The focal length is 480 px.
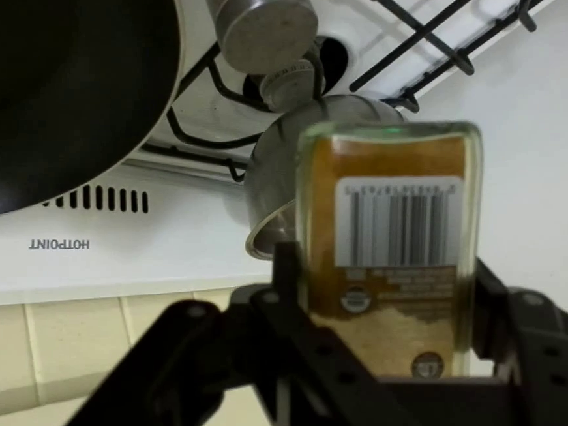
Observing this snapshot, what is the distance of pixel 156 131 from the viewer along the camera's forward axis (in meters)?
0.41

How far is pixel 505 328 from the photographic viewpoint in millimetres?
115

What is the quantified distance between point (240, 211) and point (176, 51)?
12.44 inches

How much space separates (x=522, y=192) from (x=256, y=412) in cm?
33.9

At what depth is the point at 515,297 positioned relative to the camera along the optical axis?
0.12 meters

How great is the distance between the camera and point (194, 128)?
16.68 inches

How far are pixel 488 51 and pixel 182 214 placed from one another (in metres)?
0.34

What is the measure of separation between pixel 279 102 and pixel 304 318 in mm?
295

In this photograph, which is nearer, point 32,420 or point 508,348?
point 508,348

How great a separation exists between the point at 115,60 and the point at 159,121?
0.137 feet

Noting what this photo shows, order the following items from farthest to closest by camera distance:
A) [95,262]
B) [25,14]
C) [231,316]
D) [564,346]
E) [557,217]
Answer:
[557,217] → [95,262] → [25,14] → [231,316] → [564,346]

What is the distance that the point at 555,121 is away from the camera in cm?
45.2

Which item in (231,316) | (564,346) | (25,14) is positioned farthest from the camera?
(25,14)

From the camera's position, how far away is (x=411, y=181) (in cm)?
13.1

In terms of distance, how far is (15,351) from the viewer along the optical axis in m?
0.36

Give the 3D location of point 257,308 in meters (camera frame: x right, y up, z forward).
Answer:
(-0.007, -0.024, 0.119)

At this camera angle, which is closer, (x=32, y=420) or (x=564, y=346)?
(x=564, y=346)

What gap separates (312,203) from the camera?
13.4 centimetres

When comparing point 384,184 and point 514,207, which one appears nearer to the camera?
point 384,184

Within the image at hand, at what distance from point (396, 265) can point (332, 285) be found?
0.02m

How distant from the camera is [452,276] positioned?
13.4cm

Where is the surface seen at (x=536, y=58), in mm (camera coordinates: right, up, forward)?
(242, 148, 463)

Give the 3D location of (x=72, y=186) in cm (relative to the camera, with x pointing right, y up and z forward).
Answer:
(-12.7, 1.6, 28.8)
